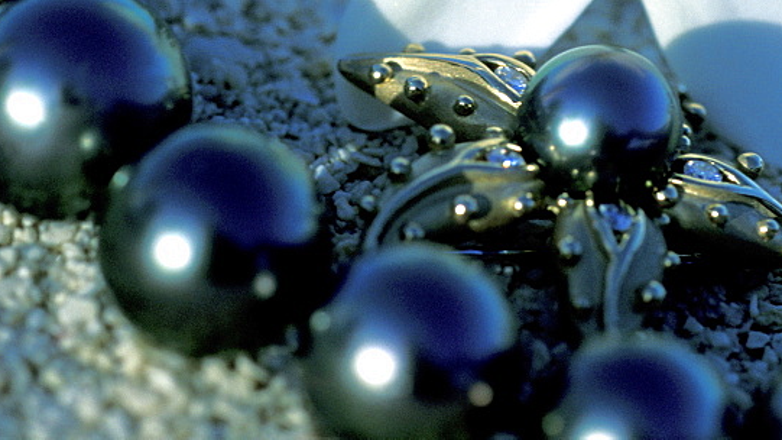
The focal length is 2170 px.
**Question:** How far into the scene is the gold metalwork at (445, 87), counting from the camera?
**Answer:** The camera is 12.5 centimetres from the gold metalwork at (445, 87).

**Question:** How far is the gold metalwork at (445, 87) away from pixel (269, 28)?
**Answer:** The distance is about 2.0 centimetres.

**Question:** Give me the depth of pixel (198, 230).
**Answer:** It's 11.1 centimetres away.

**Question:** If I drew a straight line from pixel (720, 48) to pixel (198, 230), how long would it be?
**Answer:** About 3.8 centimetres, straight-line.

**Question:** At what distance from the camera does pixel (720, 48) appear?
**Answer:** 13.2 centimetres, roughly.

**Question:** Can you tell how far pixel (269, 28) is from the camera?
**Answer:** It's roughly 14.2 centimetres from the lens.

